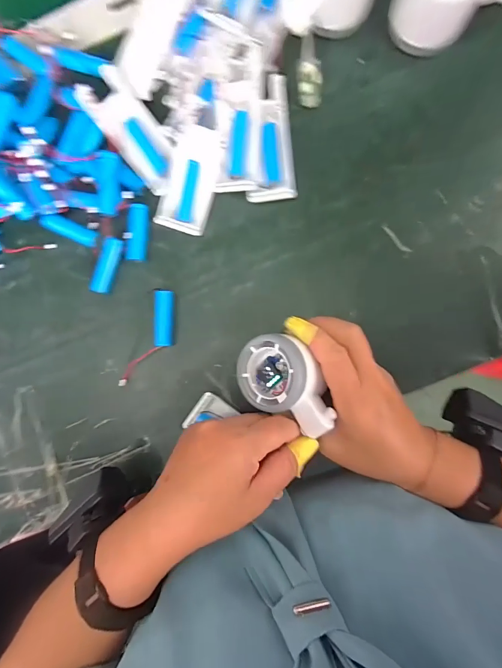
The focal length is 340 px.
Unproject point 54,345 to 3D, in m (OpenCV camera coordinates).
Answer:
(-0.189, 0.012, 0.318)

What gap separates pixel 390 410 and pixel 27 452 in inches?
13.01

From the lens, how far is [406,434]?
0.843ft

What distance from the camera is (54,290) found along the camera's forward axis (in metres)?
0.32

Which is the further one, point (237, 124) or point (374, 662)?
point (237, 124)

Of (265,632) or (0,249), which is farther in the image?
(0,249)

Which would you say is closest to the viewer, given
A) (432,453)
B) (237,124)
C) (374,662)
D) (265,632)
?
(374,662)

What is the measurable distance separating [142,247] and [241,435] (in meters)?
0.20

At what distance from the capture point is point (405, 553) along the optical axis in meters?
0.22

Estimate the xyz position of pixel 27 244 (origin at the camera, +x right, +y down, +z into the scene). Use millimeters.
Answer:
(-217, -86, 327)

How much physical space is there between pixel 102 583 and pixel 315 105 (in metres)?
0.41

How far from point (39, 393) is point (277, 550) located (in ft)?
0.85

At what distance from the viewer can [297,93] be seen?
0.31 meters

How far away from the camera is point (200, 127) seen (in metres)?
0.30

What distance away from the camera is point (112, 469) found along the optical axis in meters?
0.28

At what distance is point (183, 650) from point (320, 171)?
1.245 feet

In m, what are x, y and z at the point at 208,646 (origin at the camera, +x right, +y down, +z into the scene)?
(-0.027, 0.196, 0.200)

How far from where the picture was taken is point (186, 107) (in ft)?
0.98

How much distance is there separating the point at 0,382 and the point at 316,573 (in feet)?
1.07

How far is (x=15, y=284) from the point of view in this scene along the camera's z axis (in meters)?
0.33

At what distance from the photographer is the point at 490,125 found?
1.046 ft

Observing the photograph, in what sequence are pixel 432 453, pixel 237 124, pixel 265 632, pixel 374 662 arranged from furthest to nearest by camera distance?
pixel 237 124 > pixel 432 453 > pixel 265 632 > pixel 374 662

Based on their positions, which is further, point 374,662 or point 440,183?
point 440,183
